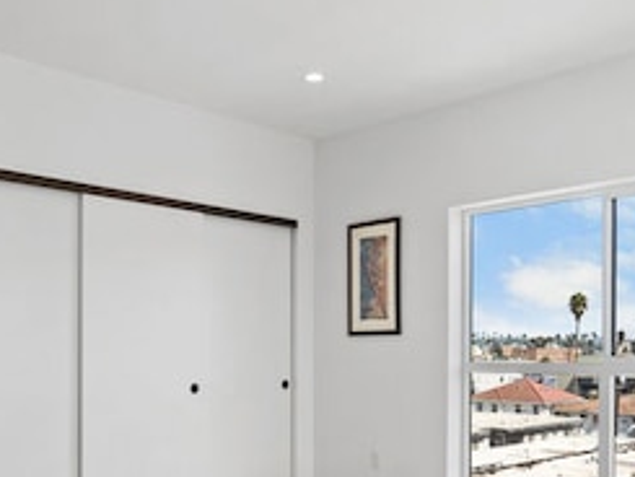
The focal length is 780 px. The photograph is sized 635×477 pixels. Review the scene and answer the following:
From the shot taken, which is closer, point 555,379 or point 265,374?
point 555,379

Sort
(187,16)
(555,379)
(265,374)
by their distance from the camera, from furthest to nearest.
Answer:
(265,374)
(555,379)
(187,16)

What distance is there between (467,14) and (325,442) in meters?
2.90

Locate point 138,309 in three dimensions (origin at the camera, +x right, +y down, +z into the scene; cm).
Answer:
(-102, 42, 443)

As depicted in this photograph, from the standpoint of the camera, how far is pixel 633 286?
13.1 ft

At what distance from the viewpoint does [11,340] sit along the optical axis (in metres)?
3.90

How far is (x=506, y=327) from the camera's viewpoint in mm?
4491

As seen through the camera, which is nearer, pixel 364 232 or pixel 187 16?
pixel 187 16

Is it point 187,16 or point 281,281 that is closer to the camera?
point 187,16

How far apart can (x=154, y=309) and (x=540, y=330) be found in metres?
2.20

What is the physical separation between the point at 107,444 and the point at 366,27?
2.54m

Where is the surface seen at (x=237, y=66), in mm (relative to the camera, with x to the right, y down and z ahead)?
(-413, -860, 4160)

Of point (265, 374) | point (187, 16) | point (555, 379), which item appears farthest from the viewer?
point (265, 374)

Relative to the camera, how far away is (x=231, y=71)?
4.23 meters

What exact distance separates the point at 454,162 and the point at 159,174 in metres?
1.72

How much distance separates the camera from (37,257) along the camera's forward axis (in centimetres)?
406

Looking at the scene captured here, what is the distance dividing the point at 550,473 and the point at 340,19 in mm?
2624

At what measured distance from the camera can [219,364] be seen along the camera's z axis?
481 centimetres

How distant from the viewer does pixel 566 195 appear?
4.28m

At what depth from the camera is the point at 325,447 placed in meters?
5.15

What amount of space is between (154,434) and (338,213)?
190cm

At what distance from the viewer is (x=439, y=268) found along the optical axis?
15.4 ft

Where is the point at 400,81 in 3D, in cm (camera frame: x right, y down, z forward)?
(45, -83, 439)
